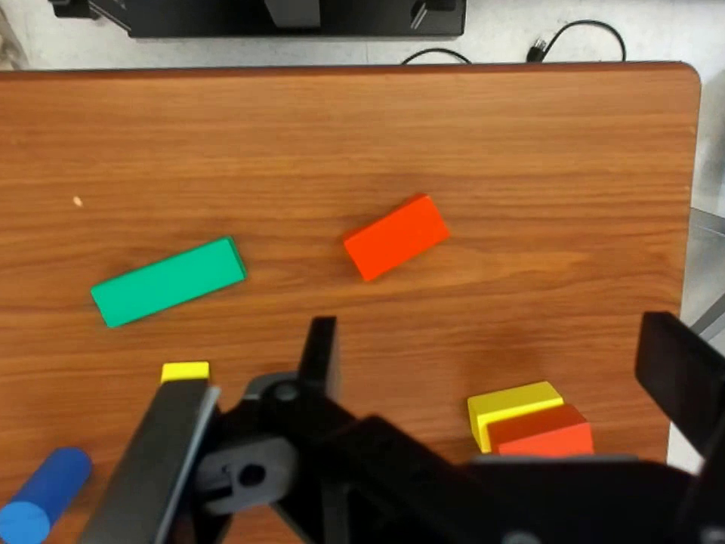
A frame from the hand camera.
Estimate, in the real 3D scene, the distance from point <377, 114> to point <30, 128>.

The distance is about 0.21 m.

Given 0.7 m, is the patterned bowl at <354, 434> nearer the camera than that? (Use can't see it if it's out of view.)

can't see it

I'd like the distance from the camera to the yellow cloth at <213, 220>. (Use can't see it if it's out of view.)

can't see it

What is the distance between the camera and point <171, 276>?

It's 0.36 m away.

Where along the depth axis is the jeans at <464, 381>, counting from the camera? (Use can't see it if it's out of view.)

can't see it

